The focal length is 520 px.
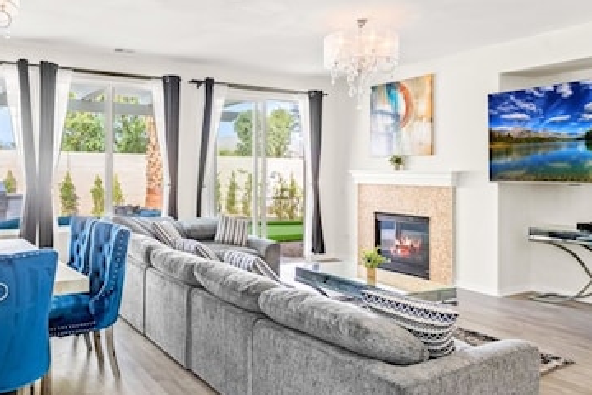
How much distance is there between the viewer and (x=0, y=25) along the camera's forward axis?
464cm

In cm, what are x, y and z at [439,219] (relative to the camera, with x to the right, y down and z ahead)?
(176, 27, 684)

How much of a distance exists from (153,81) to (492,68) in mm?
4111

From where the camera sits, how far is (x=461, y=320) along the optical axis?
17.0ft

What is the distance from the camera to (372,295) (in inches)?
101

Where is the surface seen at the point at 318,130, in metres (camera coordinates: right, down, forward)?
(0.31, -1.04, 8.09)

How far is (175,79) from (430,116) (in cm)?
336

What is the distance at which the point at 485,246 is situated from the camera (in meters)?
6.43

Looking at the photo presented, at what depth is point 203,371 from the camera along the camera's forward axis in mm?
3293

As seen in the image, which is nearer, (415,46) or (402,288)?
(402,288)

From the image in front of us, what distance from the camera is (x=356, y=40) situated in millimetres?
4771

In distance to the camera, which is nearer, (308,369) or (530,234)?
(308,369)

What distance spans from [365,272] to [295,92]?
396 centimetres

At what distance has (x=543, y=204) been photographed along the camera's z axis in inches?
259

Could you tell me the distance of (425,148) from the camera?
23.2ft

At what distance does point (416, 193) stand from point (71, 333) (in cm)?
507

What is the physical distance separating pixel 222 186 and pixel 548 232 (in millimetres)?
4136

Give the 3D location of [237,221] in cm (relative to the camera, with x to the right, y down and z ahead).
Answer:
(-74, 29, 637)

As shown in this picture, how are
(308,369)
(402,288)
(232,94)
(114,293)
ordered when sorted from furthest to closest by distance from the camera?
(232,94) > (402,288) > (114,293) > (308,369)

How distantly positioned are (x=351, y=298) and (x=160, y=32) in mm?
3298

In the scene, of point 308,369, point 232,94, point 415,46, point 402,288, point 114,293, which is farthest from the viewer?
point 232,94

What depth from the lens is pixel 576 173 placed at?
5593 millimetres

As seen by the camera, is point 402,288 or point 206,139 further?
point 206,139
